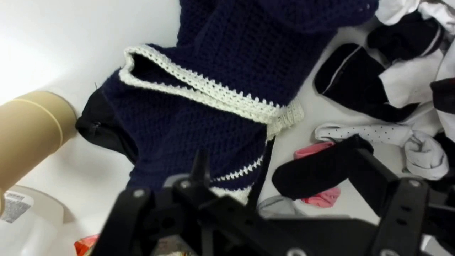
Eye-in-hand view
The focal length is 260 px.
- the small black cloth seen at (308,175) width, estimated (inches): 2.6
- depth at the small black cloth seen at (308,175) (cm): 44.8
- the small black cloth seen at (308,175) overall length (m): 0.175
